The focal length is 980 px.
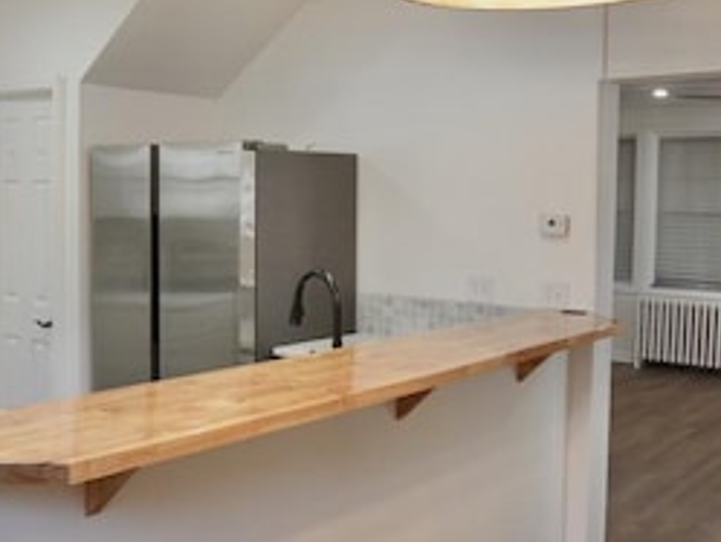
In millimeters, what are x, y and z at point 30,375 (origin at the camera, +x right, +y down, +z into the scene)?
(-1705, 536, 4883)

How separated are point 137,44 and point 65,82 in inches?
16.1

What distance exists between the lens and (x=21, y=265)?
4.86 metres

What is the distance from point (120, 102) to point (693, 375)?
20.0 ft

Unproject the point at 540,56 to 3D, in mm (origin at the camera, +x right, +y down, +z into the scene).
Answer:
(727, -892, 4140)

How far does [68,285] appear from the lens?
4.63m

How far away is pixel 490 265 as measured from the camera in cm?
434

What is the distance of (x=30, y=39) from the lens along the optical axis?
4669mm

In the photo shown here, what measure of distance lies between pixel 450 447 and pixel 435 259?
1.37 m

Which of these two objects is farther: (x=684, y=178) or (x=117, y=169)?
(x=684, y=178)

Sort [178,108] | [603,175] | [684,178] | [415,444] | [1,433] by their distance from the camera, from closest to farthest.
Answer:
[1,433] → [415,444] → [603,175] → [178,108] → [684,178]

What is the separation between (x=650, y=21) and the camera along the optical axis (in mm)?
3879

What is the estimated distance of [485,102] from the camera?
170 inches

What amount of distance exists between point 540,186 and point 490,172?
9.4 inches

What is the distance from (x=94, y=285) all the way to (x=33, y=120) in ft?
3.00

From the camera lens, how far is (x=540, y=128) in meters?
4.17

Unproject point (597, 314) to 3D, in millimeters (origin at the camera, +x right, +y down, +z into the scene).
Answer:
(939, 170, 4097)

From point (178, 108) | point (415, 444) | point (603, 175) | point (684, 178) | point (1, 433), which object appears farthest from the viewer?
point (684, 178)

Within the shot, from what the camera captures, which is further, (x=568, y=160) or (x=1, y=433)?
(x=568, y=160)

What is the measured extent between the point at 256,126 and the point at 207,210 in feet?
3.05

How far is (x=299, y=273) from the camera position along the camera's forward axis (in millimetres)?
4441

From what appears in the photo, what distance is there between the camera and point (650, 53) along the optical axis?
3.89 metres

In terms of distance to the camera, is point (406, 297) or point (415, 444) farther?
point (406, 297)
